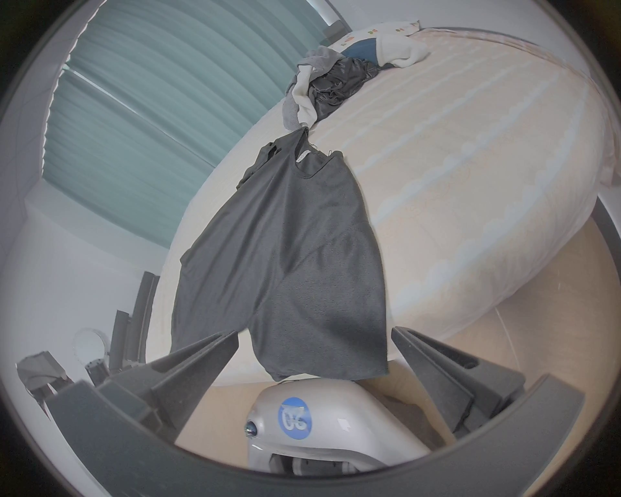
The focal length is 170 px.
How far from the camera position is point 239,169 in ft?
1.873

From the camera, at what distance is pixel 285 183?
0.960ft

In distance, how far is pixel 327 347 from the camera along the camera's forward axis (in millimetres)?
133

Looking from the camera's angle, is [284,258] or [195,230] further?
[195,230]

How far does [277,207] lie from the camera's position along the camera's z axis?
10.67 inches

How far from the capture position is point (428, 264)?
0.114 m

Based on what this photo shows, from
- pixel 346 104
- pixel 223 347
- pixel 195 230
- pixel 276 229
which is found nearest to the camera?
pixel 223 347

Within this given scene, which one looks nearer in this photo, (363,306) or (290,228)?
(363,306)

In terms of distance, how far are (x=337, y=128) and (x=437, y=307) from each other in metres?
0.328

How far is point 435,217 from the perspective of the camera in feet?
0.395

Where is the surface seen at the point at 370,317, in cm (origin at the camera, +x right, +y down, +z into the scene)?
(4.8, 5.4, 12.3)

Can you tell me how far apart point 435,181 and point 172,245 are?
55.95 inches

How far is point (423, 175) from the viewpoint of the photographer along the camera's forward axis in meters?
0.140

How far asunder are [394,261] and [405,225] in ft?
0.111

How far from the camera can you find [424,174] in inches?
5.49

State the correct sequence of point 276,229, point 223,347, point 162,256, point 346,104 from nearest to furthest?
point 223,347, point 276,229, point 346,104, point 162,256

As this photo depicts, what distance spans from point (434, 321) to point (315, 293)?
107mm

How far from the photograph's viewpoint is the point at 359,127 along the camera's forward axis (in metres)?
0.239

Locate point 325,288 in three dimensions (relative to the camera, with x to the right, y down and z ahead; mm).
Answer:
(15, 37, 151)

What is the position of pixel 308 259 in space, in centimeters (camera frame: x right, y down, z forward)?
(-0.2, 1.2, 18.2)

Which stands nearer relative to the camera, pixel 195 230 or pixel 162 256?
pixel 195 230

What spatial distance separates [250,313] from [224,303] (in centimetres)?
8.4

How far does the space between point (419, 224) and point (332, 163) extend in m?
0.153
